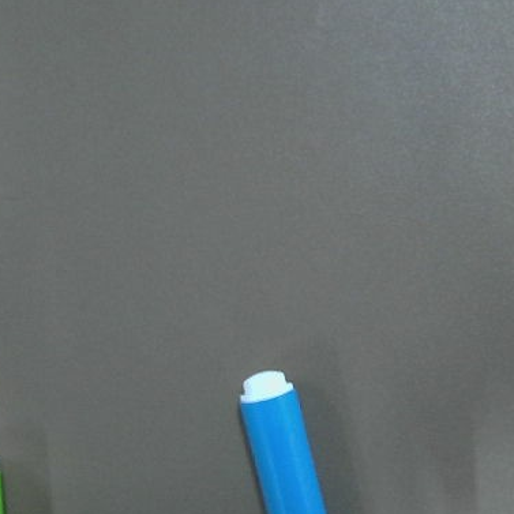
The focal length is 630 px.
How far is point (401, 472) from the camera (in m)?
0.182
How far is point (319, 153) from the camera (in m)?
0.188
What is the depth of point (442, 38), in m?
0.187
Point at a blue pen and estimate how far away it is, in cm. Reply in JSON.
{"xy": [269, 400], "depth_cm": 17.1}
